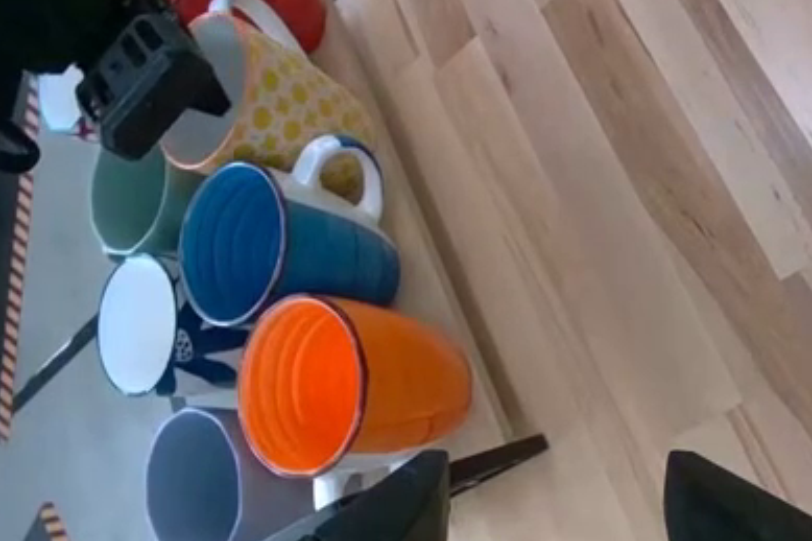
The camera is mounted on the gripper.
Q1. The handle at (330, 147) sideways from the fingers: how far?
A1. Something like 10.2 cm left.

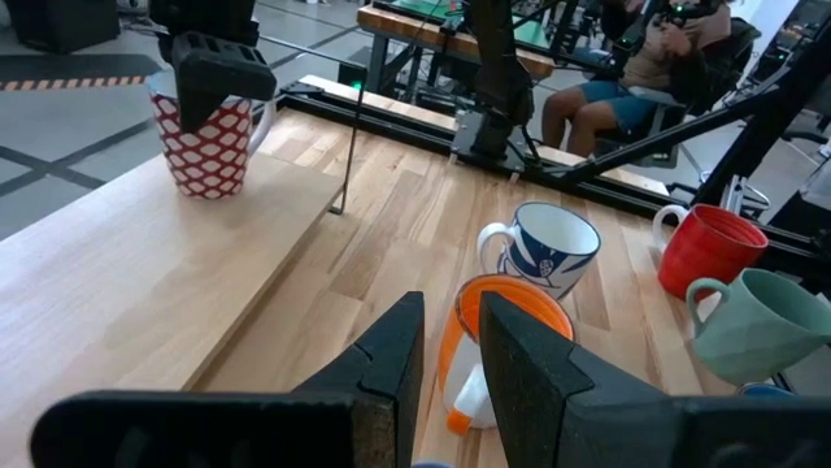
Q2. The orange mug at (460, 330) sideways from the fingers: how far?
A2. Something like 1.8 cm right.

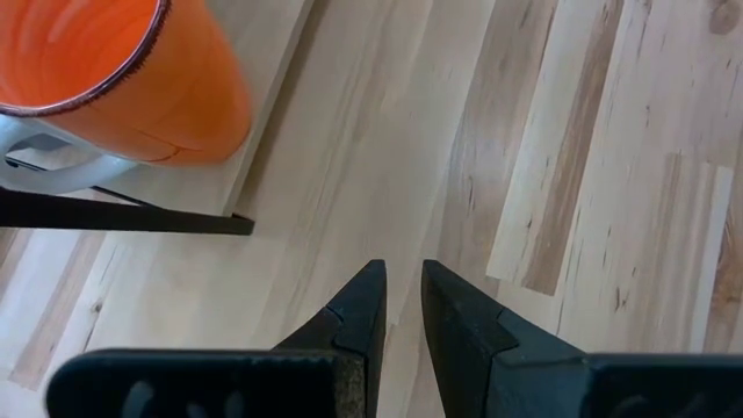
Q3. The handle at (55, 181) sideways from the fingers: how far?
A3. Something like 16.8 cm left.

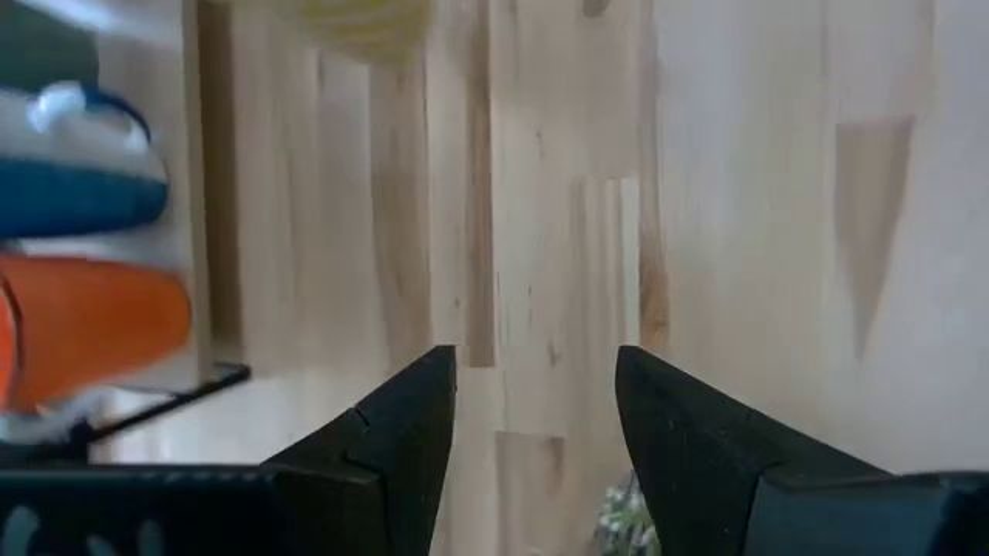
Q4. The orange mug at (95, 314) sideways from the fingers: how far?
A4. Something like 23.8 cm left.

